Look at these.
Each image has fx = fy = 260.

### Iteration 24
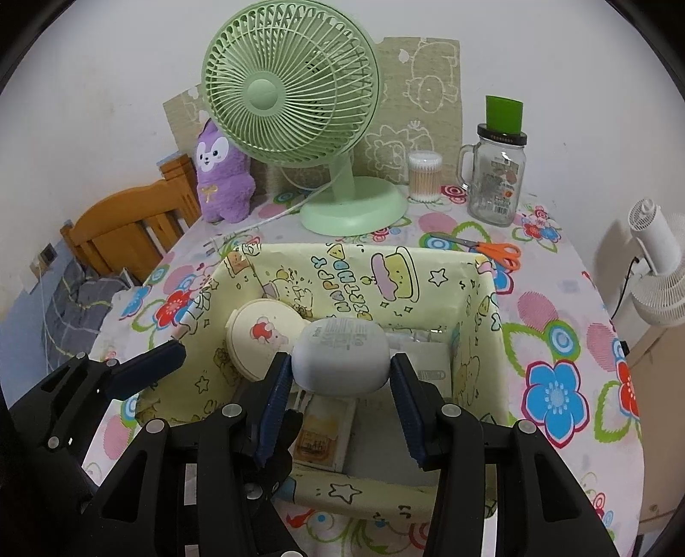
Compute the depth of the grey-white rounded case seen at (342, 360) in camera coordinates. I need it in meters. 0.105 m.

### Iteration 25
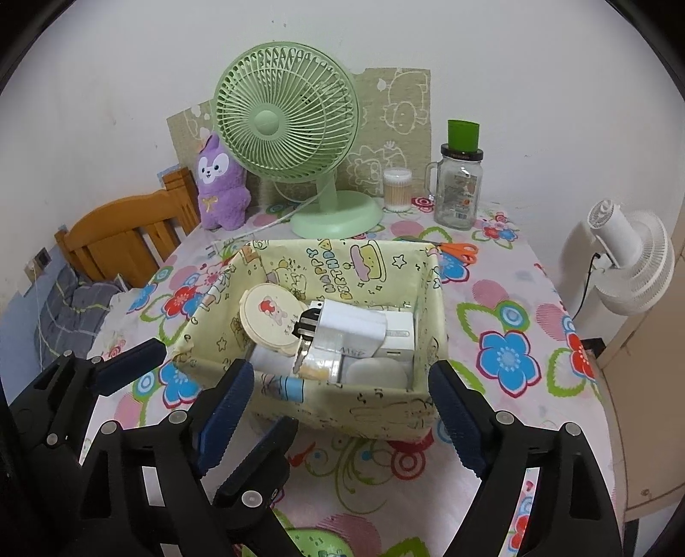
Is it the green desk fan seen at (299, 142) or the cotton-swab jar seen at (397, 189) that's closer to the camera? The green desk fan.
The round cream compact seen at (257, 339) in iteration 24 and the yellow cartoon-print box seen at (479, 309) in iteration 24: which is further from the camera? The round cream compact.
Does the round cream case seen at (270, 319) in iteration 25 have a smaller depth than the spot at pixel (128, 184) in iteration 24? Yes.
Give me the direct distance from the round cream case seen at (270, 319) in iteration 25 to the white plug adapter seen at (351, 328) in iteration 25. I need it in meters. 0.093 m.
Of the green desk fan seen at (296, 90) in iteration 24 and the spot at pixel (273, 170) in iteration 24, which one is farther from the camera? The spot at pixel (273, 170) in iteration 24.
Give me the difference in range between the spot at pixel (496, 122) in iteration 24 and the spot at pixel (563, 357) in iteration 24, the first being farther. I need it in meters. 0.056 m.
